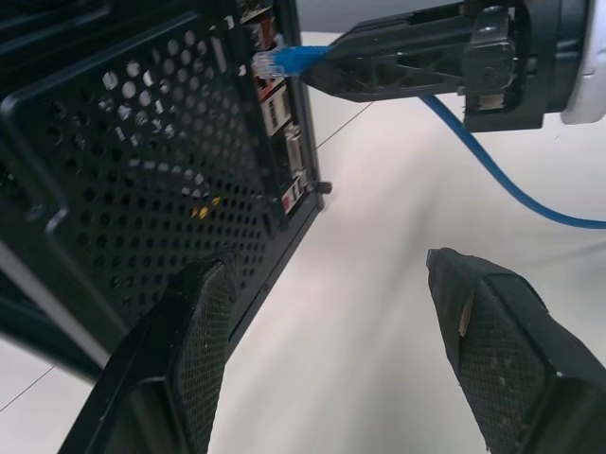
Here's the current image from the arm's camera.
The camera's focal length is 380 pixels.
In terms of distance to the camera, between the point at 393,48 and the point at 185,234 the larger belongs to the point at 185,234.
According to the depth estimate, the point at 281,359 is 20.9 cm from the camera.
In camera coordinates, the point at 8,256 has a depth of 10.2 cm.
